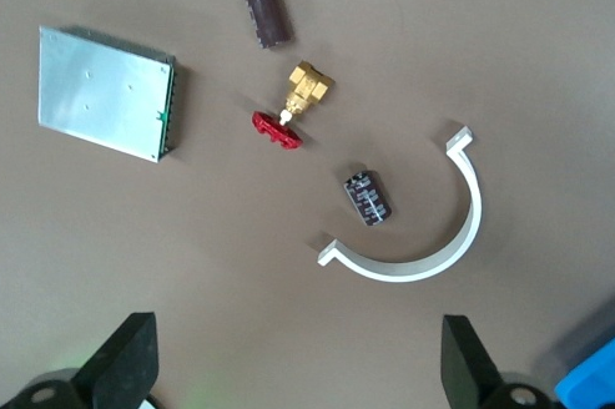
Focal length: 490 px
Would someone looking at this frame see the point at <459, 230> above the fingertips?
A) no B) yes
B)
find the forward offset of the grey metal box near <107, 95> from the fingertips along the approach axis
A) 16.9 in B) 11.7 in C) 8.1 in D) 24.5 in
B)
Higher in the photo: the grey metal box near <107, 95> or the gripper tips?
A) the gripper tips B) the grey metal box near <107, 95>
B)
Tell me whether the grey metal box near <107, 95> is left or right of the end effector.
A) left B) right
A)
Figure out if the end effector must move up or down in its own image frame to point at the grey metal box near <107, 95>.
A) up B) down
A)
